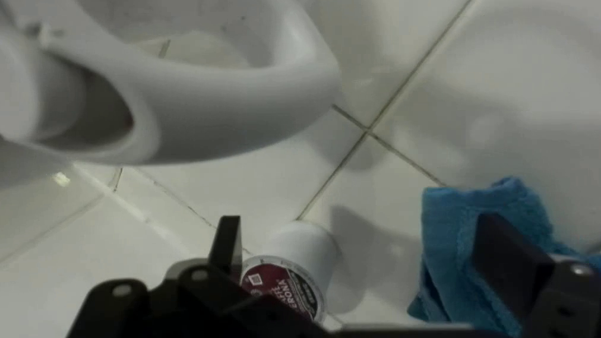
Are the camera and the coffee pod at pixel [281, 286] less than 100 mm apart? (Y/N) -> N.
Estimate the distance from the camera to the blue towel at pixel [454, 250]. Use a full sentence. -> From the lens, the blue towel at pixel [454, 250] is about 186 mm away.
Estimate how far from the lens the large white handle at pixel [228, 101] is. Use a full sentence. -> The large white handle at pixel [228, 101] is at a depth of 102 mm.
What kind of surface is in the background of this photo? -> It is a surface of white tiles with thin, darker grout lines between them.
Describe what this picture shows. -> A black gripper is in front of white tiles, with a blue cloth on the right, a small white container with a dark red printed end at the bottom, and a large, smooth white looped object at the upper left.
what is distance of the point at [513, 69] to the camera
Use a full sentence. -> The point at [513, 69] lies at roughly 175 mm from the camera.
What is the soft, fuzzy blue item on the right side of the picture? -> It looks like a small blue cloth or towel.
